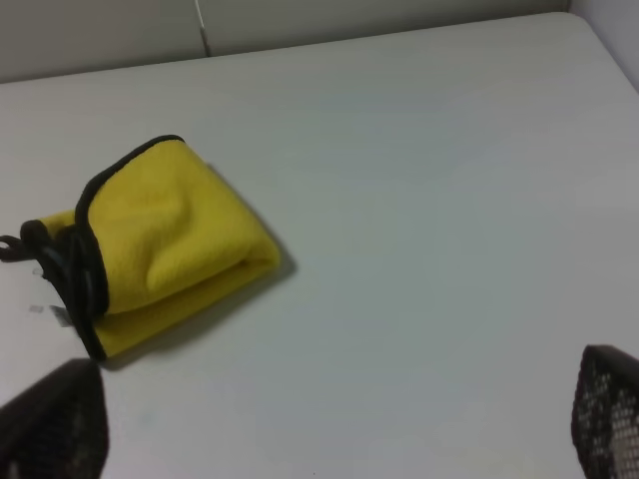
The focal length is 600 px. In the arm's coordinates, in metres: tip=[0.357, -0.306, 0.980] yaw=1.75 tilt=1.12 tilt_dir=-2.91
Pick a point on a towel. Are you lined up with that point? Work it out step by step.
Towel: pixel (165, 244)
Spot straight below the gripper: below the image
Error right in the image ≈ -0.128 m
Error up in the image ≈ 0.215 m
Image right, in the arm's axes = (cos(yaw), sin(yaw)) = (cos(1.75), sin(1.75)) = (-0.178, 0.984)
Image up, in the arm's axes = (-sin(yaw), cos(yaw)) = (-0.984, -0.178)
Move = error right * image right + error up * image up = -0.128 * (-0.178, 0.984) + 0.215 * (-0.984, -0.178) = (-0.189, -0.164) m
New position = tip + move = (0.357, -0.306) + (-0.189, -0.164) = (0.168, -0.470) m
Length of the move = sqrt((-0.189)^2 + (-0.164)^2) = 0.250 m
Lined up (within 0.02 m)? 0.250 >= 0.02, so no
